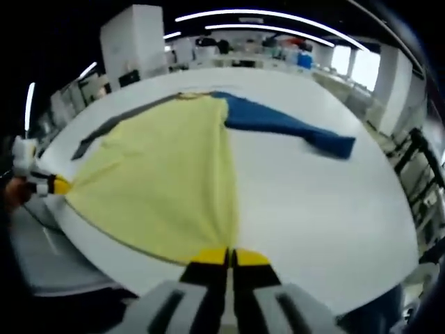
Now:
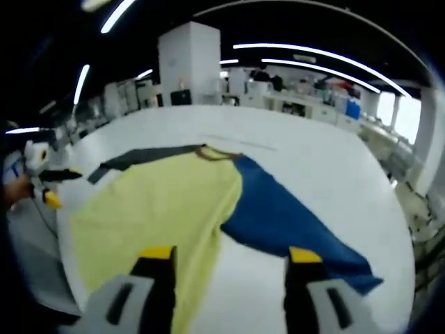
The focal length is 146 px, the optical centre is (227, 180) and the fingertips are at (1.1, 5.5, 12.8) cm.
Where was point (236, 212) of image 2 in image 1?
[230, 115]
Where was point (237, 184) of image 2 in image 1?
[222, 104]
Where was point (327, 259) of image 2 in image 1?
[309, 130]
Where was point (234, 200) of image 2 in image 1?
[225, 111]
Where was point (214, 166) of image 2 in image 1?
[196, 101]
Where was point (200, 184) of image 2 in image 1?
[192, 111]
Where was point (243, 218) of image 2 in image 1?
[237, 117]
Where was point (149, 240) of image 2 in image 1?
[165, 153]
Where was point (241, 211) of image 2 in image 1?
[234, 114]
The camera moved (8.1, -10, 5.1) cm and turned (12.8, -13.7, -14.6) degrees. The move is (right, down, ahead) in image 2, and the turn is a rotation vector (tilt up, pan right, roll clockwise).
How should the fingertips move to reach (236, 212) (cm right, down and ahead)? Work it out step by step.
Match in image 1: (230, 115)
Lens distortion: too large to triangulate
Depth ≈ 21.7 cm
Right of the camera = (x - centre x) * depth / focal length = (236 - 227) * 21.7 / 146 = 1.3 cm
Down from the camera = (y - centre y) * depth / focal length = (212 - 180) * 21.7 / 146 = 4.8 cm
From the fingertips = (right, down, depth) - fingertips = (1.3, 4.8, 21.7) - (1.1, 5.5, 12.8) = (0.2, -0.7, 8.9) cm
Between the fingers? no
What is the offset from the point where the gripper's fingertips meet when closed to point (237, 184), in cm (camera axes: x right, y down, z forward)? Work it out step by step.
Match in image 1: (222, 104)
Lens distortion: too large to triangulate
Depth ≈ 27.3 cm
Right of the camera ≈ 1.8 cm
Down from the camera ≈ 0.6 cm
From the fingertips = (right, down, depth) - fingertips = (1.8, 0.6, 27.3) - (1.1, 5.5, 12.8) = (0.7, -4.9, 14.5) cm
Between the fingers? no
